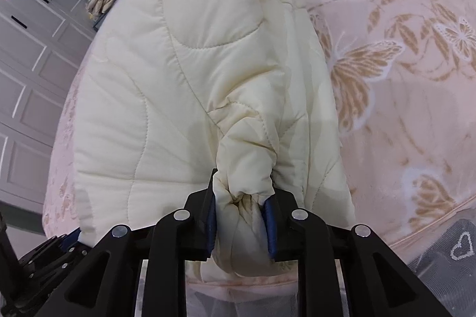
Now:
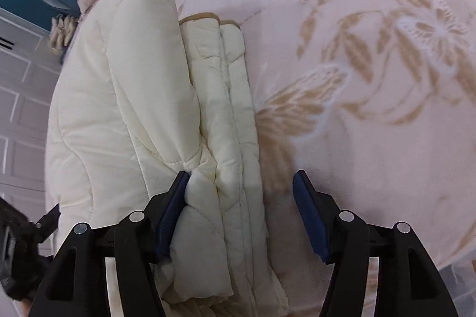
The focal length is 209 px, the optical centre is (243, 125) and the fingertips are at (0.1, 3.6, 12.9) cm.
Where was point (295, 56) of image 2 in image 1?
[366, 30]
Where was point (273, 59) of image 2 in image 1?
[349, 30]
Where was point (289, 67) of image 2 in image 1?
[362, 36]
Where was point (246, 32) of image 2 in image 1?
[326, 11]
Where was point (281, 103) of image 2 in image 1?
[356, 56]
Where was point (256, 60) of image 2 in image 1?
[335, 28]
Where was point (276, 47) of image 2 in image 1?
[351, 23]
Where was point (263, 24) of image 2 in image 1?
[340, 8]
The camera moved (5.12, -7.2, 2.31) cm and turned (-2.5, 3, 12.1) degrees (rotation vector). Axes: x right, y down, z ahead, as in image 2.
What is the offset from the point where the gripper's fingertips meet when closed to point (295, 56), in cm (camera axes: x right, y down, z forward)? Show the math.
In image 1: (366, 30)
Lens distortion: too large to triangulate
Estimated depth ≈ 13.8 cm
Right of the camera ≈ 3.7 cm
Down from the camera ≈ -4.9 cm
From the fingertips = (right, down, depth) - fingertips = (3.7, -4.9, 13.8) - (0.1, 3.6, 12.9) = (3.6, -8.5, 0.9) cm
Between the fingers? no
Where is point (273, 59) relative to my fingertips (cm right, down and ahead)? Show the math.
In image 1: (349, 30)
Lens distortion: too large to triangulate
Estimated depth ≈ 14.7 cm
Right of the camera ≈ 2.2 cm
Down from the camera ≈ -4.8 cm
From the fingertips = (right, down, depth) - fingertips = (2.2, -4.8, 14.7) - (0.1, 3.6, 12.9) = (2.1, -8.4, 1.8) cm
Between the fingers? no
